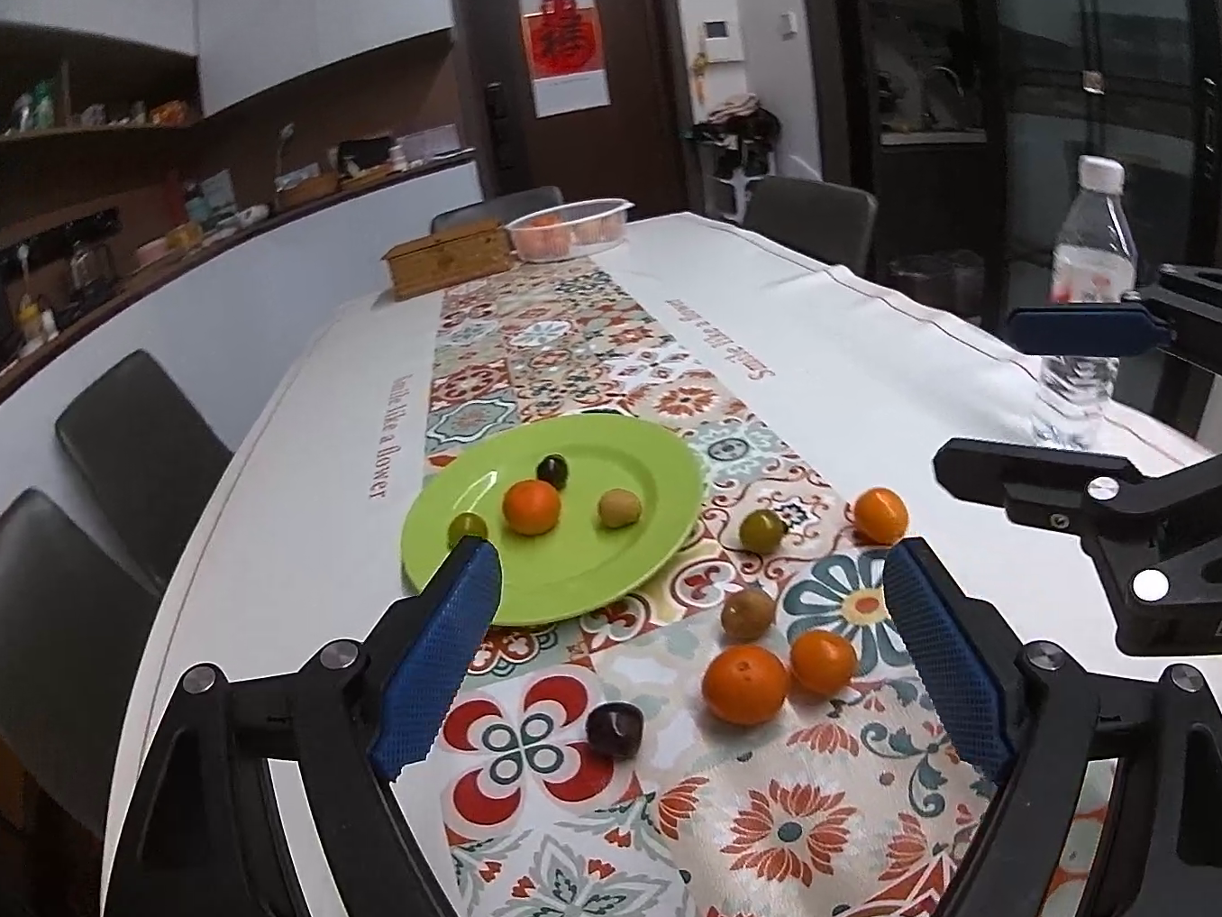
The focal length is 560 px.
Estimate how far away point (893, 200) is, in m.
2.154
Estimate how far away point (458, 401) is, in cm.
57.3
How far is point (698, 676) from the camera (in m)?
0.261
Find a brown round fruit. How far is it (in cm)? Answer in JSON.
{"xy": [745, 617], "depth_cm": 26.8}
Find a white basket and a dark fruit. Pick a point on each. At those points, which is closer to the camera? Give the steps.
White basket: at (586, 226), depth ≈ 104.1 cm
Dark fruit: at (615, 727), depth ≈ 21.8 cm
Compare the depths: 21.8 < 104.1
Answer: dark fruit
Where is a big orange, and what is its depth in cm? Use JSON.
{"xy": [745, 682], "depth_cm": 22.4}
